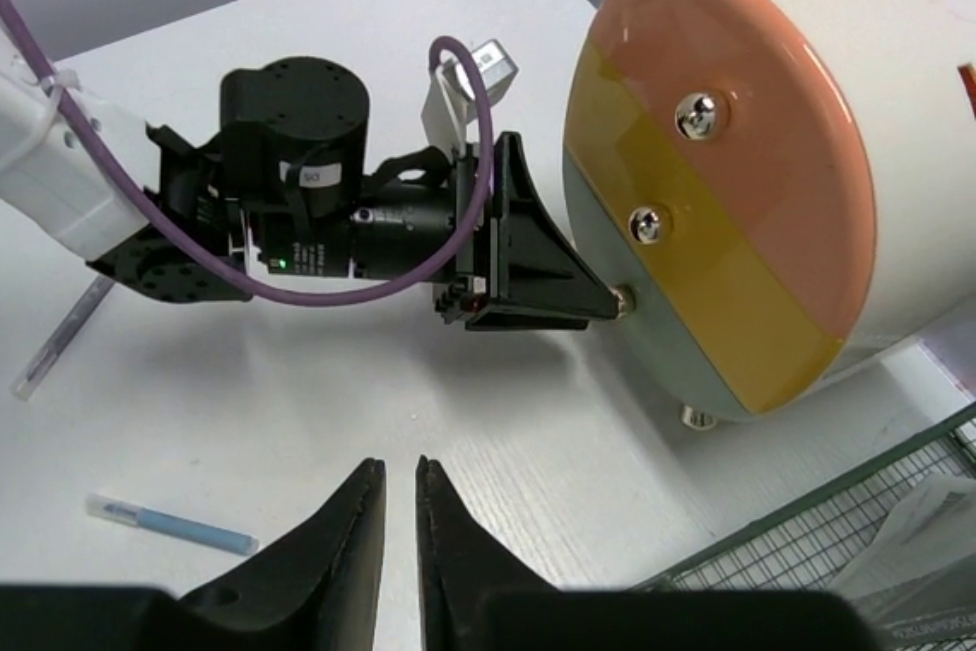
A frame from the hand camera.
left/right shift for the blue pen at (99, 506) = 8.4 in to the left
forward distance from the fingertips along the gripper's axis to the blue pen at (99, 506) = 5.6 in
